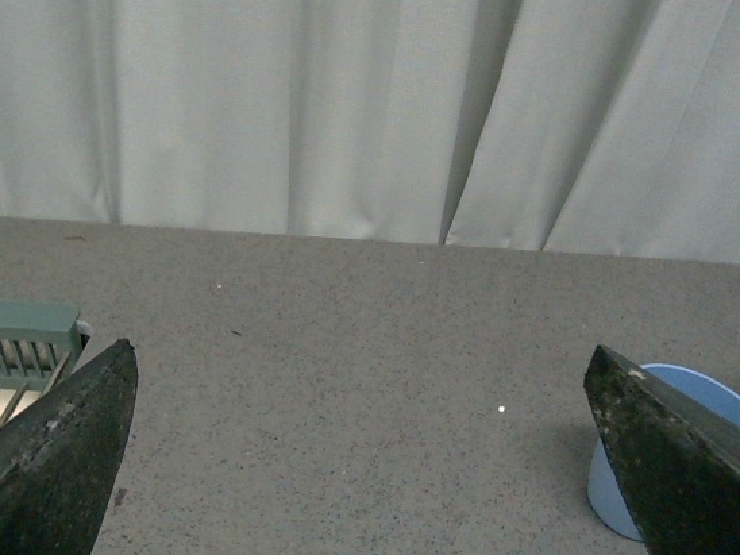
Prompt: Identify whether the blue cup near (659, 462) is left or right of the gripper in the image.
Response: Right

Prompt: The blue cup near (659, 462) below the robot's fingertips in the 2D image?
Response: Yes

